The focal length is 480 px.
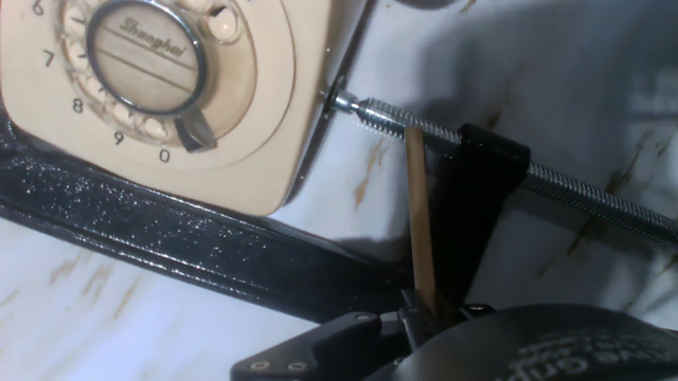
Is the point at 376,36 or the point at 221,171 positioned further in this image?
the point at 376,36

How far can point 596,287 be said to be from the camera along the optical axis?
299mm

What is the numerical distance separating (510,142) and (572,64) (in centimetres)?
6.9

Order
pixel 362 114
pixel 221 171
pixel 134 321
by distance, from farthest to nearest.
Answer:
pixel 134 321 → pixel 362 114 → pixel 221 171

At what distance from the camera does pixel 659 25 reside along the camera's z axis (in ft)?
0.932

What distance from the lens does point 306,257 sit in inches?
10.69

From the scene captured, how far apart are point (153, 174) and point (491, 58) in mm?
195

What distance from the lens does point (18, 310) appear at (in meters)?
0.270

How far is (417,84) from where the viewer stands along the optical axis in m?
0.276

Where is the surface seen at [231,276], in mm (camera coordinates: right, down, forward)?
(-64, 47, 269)

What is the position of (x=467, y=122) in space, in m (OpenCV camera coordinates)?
(0.067, -0.038, 0.263)

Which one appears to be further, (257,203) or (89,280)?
(89,280)

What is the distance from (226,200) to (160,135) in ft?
0.142

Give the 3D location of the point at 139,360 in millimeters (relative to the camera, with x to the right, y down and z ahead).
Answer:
(-120, 97, 279)

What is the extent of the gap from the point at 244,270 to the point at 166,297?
0.049 m

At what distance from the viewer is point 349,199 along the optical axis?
0.280 m

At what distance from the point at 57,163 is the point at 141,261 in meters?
0.067

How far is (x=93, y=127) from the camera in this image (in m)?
0.212

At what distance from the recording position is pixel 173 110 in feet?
0.631

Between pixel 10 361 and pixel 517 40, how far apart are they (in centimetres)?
34.5

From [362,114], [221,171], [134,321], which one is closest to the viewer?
[221,171]

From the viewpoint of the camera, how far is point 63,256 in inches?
10.60

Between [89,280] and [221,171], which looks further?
[89,280]
